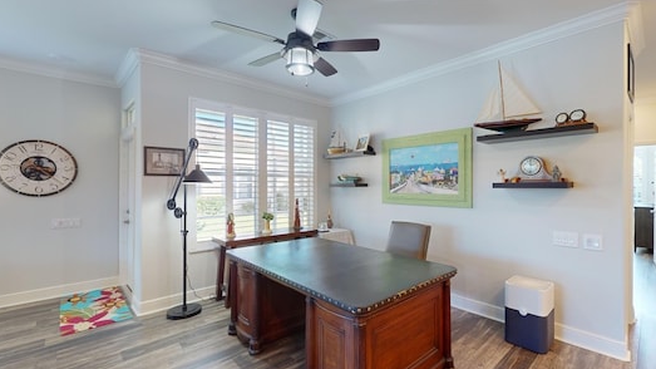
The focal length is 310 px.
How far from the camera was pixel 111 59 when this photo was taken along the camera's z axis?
3842 mm

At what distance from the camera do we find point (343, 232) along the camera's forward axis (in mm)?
4763

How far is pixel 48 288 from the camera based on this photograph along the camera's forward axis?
419 cm

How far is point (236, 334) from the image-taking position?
9.97 ft

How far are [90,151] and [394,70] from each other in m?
4.08

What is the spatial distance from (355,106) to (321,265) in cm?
306

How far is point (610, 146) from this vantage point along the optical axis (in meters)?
2.36

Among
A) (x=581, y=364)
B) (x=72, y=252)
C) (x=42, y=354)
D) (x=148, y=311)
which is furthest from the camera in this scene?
(x=72, y=252)

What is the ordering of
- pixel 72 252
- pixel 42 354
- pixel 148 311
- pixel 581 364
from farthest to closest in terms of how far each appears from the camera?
1. pixel 72 252
2. pixel 148 311
3. pixel 42 354
4. pixel 581 364

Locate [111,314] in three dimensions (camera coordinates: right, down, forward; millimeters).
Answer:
(-2288, 1389, 3606)

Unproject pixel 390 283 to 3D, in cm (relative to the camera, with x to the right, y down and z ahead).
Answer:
(42, 64, 199)

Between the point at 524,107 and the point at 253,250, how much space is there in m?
2.85

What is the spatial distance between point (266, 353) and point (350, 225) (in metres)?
2.49

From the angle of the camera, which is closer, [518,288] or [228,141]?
[518,288]

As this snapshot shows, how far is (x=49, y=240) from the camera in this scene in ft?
13.8

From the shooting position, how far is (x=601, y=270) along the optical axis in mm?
2409

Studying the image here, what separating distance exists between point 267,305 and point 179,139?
2240 millimetres

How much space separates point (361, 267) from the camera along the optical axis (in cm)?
234

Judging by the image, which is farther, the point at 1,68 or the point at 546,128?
the point at 1,68

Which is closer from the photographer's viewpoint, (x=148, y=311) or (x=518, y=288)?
(x=518, y=288)

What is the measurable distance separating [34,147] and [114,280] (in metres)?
1.91

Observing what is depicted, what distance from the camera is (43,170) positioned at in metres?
4.17

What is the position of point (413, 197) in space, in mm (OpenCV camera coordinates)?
(1122, 168, 3927)
